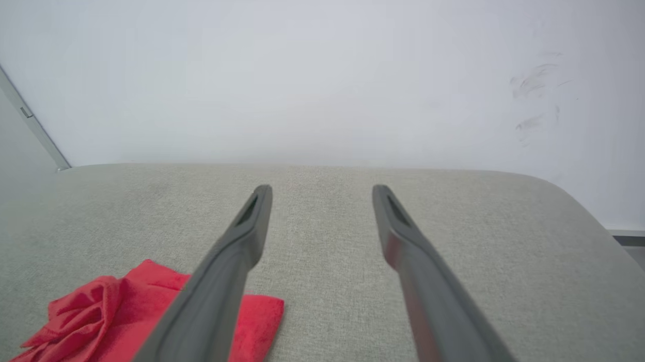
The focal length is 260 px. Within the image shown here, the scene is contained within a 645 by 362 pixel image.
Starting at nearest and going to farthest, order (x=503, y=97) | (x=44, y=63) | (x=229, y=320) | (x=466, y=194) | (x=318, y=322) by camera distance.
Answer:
1. (x=229, y=320)
2. (x=318, y=322)
3. (x=466, y=194)
4. (x=503, y=97)
5. (x=44, y=63)

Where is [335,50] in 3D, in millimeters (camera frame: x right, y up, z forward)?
(28, 273, 519)

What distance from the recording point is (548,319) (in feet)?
0.755

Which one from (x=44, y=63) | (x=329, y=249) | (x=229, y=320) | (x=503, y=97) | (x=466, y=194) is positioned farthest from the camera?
(x=44, y=63)

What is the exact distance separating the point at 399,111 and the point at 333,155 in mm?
196

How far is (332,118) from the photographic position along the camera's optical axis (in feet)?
1.981

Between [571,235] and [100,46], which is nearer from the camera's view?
[571,235]

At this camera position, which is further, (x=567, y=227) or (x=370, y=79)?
(x=370, y=79)

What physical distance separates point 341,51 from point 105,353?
570mm

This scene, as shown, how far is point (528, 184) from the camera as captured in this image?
0.413 meters

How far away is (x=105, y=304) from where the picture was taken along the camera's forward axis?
20.7 centimetres

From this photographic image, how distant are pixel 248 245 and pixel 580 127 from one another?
2.435ft

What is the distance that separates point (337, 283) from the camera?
0.879 feet

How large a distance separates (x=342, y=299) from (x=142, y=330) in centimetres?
18.6

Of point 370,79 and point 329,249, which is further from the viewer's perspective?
point 370,79

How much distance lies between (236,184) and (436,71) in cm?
45.7

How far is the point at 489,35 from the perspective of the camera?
0.463 m

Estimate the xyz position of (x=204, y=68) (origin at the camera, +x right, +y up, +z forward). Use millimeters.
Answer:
(-279, 266, 582)

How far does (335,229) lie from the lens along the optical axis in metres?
0.331

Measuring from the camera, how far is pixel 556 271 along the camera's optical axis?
27.0cm

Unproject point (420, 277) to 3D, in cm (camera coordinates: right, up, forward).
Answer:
(2.7, -2.6, 6.9)

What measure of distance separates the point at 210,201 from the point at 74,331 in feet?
0.761

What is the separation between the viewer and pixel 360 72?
537 millimetres
